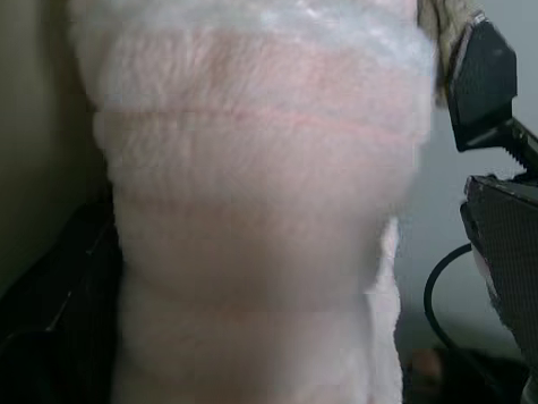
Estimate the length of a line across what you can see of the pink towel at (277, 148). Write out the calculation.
Physical size ≈ 5.0 cm
Edge pixels: (102, 148), (418, 148)
Size in the image = 418 - 102 = 316 px
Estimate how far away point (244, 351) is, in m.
0.07
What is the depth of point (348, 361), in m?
0.07
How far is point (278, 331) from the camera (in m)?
0.07
